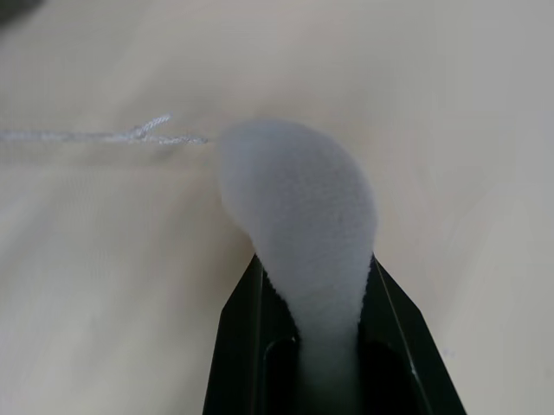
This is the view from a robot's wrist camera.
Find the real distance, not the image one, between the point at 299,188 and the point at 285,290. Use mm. About 21 mm
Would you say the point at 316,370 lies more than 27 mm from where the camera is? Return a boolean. True
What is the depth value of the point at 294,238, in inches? About 2.5 in
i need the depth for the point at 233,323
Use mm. About 59 mm
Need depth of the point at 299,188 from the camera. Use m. About 0.070 m
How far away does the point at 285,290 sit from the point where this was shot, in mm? About 64 mm
